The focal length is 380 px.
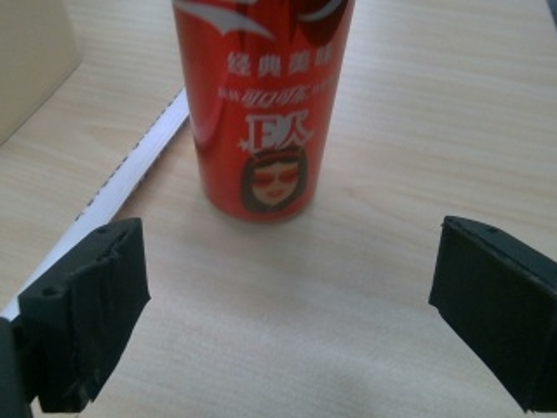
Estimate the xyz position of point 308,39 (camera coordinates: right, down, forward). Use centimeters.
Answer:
(0.9, -5.0, 11.1)

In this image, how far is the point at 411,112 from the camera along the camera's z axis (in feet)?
0.760

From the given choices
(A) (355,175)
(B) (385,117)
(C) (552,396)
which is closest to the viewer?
(C) (552,396)

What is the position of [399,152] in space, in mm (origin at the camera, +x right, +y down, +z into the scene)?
(66, -31, 211)

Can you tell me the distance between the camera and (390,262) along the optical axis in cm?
17.0

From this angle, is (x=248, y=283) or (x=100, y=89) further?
(x=100, y=89)

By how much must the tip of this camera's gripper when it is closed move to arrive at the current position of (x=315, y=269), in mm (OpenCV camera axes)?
(14, 17, 53)

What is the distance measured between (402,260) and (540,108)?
0.152 m

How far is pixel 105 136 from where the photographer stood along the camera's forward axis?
203 millimetres

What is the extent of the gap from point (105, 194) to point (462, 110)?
0.687 feet

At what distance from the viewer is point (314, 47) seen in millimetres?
114

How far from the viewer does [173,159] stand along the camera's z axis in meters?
0.196

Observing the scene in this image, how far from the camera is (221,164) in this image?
0.149 m

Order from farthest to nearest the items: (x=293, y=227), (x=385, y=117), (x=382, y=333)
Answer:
(x=385, y=117), (x=293, y=227), (x=382, y=333)

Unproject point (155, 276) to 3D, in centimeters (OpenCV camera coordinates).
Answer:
(-5.2, 2.9, 15.7)

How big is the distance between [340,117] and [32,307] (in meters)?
0.195

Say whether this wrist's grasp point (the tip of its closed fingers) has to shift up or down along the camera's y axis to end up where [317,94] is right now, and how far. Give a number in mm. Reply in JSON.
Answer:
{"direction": "up", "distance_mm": 47}

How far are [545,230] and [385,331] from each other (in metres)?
0.099

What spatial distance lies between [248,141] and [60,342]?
9.2 cm

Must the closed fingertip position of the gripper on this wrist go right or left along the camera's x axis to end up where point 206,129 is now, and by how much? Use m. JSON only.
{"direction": "left", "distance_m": 0.029}

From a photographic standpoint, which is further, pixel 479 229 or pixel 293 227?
pixel 293 227

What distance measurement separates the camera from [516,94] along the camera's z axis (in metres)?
0.249

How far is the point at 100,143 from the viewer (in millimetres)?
200

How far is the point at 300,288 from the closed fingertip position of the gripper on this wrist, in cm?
5.4

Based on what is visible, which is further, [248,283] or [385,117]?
[385,117]

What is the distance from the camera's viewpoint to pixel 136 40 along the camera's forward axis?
26.2 cm

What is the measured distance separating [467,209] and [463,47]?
0.152m
